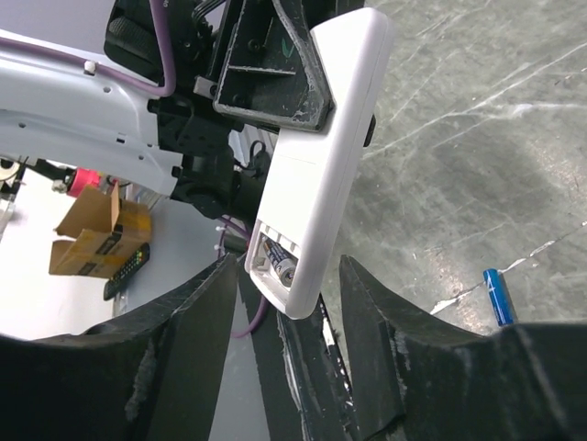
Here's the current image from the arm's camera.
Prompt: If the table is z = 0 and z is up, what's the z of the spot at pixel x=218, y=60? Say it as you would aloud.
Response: Twenty-four centimetres

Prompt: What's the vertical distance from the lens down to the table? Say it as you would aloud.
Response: Thirty centimetres

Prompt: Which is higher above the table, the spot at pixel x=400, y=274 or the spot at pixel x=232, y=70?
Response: The spot at pixel x=232, y=70

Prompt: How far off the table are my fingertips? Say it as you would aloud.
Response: Twenty-one centimetres

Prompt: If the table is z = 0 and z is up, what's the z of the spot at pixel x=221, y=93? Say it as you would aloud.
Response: Twenty-three centimetres

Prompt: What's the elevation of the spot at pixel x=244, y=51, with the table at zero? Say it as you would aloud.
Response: Twenty-three centimetres

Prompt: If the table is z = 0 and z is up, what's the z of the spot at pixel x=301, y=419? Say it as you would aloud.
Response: Zero centimetres

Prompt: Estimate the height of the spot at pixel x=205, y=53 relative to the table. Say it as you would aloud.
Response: Twenty-two centimetres

